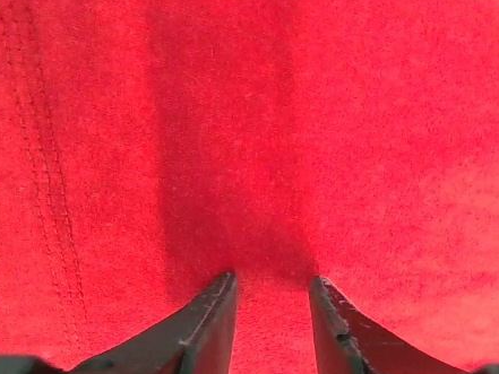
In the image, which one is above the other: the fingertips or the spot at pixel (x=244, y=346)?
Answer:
the fingertips
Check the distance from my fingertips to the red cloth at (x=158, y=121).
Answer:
roughly 6.3 centimeters
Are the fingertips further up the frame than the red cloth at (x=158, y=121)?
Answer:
no
